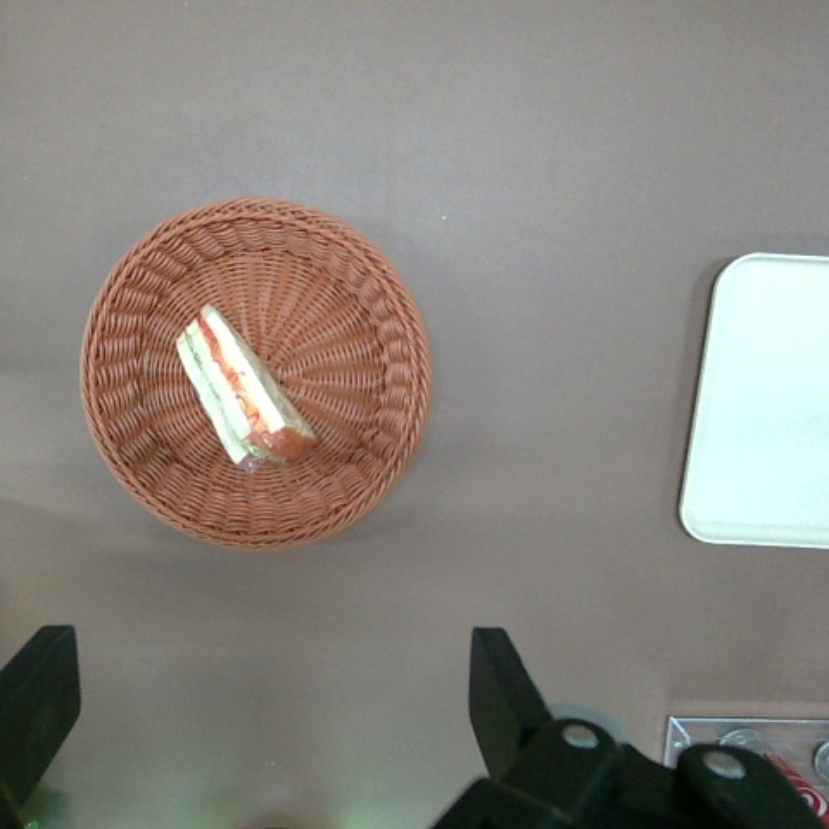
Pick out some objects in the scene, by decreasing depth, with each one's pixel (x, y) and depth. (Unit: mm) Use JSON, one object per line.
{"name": "brown wicker basket", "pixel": [330, 316], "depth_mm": 586}
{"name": "wrapped sandwich", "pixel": [253, 418], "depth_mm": 498}

